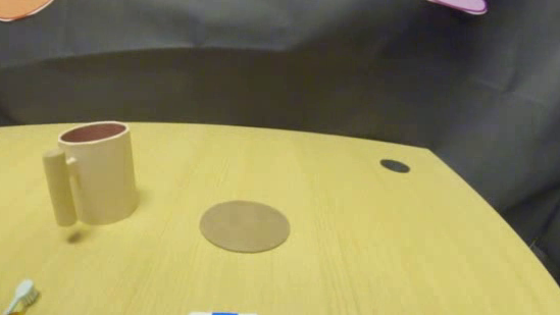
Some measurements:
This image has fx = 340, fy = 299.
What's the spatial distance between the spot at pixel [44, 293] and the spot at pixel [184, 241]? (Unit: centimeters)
13.4 cm

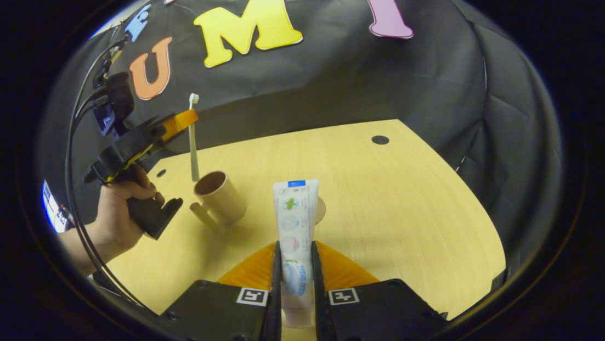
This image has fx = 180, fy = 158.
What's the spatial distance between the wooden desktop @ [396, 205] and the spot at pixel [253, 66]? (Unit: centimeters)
57.1 cm

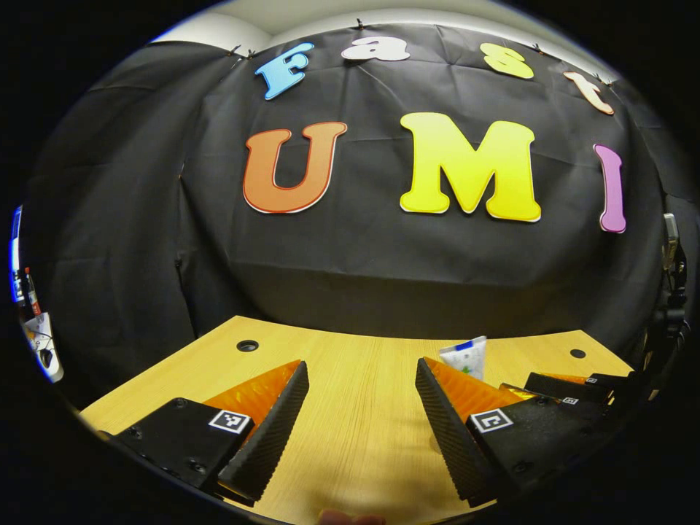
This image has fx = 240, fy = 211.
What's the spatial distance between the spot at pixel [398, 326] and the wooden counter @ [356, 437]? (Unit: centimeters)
31.9 cm

